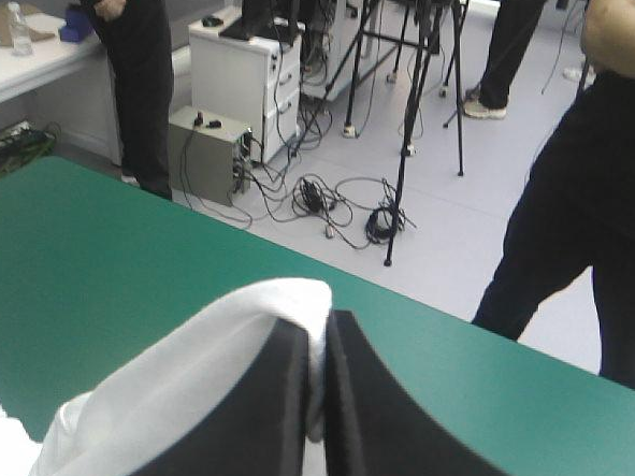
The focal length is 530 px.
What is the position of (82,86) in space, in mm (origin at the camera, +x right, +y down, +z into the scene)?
(-1098, -708, 2447)

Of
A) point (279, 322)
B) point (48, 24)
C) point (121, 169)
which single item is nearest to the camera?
point (279, 322)

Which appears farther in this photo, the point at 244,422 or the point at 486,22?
the point at 486,22

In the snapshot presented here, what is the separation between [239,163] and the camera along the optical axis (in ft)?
7.790

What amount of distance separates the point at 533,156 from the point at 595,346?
1498mm

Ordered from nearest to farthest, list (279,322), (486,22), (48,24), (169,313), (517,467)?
(279,322), (517,467), (169,313), (48,24), (486,22)

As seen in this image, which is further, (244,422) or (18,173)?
(18,173)

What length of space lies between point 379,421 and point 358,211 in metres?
2.481

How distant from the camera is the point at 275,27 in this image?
234.3 centimetres

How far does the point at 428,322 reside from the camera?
83.6cm

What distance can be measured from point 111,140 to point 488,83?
2.237 m

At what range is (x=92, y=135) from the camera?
2596 mm

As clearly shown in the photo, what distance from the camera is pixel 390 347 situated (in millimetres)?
788

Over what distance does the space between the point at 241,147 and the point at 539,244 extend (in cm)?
146.2

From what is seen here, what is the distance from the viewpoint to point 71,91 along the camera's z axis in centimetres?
248.5

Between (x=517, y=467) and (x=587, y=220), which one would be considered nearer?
(x=517, y=467)

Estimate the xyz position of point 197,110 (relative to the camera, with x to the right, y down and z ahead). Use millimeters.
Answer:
(-561, -596, 2443)

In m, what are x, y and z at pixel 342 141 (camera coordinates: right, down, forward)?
(0.144, -0.564, 3.066)

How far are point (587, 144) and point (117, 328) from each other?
888 millimetres

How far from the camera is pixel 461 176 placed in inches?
114.92

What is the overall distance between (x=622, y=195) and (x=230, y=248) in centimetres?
72.7

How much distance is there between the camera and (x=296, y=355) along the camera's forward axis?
0.097 m

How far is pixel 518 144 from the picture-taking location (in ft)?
10.834
